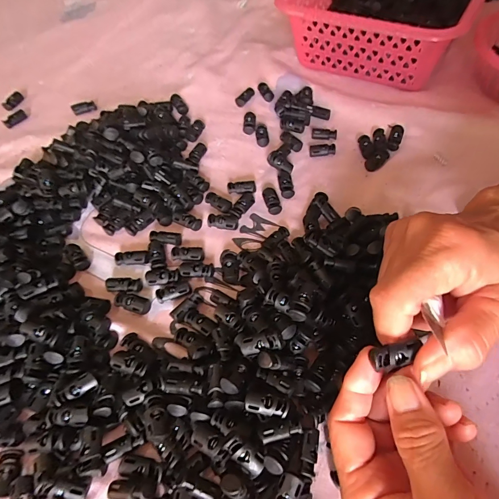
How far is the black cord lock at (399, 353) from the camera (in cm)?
17.8
